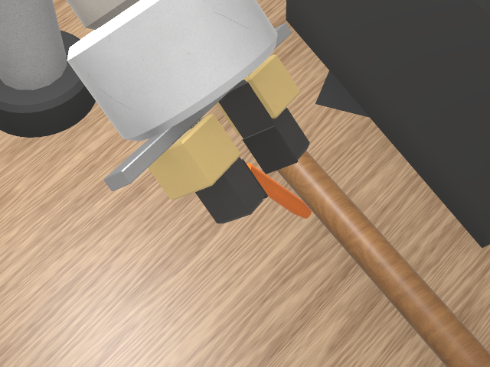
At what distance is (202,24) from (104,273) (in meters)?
0.289

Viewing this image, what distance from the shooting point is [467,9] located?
50.0 centimetres

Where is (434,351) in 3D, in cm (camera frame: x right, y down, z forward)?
(11.5, 10.2, 53.5)

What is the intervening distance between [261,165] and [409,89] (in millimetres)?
224

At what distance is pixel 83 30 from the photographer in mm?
730

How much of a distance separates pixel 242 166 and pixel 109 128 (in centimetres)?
31.5

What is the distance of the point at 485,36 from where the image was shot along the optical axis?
495mm

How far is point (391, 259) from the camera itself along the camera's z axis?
0.559 metres

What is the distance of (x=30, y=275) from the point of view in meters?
0.586

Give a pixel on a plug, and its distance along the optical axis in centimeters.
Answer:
(281,194), 39.0 centimeters

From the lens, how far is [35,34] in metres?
0.605

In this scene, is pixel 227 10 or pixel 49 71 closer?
pixel 227 10

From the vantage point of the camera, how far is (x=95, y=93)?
0.358m

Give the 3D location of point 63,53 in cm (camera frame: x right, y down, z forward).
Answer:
(-13.2, -9.5, 64.6)

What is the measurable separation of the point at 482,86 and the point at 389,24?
94 millimetres

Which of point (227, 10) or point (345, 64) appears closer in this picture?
point (227, 10)

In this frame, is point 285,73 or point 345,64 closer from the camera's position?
point 285,73

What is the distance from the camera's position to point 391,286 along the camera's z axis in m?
0.552
